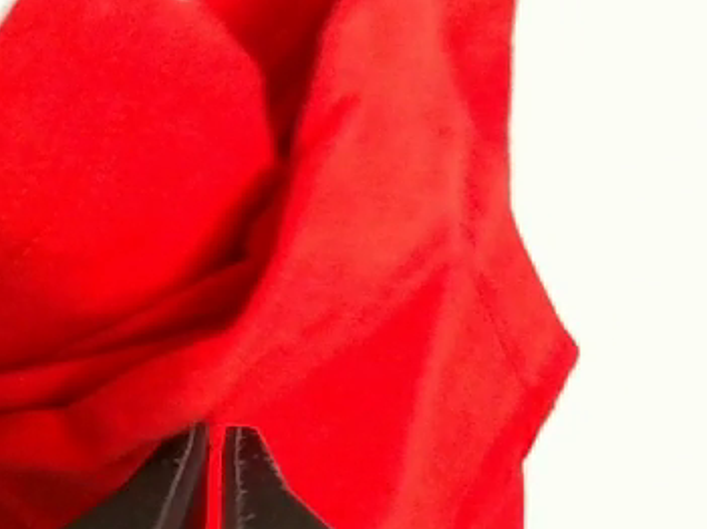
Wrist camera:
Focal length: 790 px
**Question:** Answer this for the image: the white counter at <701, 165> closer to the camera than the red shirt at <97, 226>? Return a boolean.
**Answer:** false

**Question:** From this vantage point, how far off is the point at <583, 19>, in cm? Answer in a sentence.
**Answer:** It's 24.3 cm away.

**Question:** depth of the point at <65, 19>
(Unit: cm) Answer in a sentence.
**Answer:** That's 13.2 cm.

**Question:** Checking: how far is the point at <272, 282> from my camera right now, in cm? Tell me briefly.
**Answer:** Around 15.8 cm.

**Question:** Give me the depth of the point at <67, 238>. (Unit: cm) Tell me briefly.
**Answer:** About 13.5 cm.

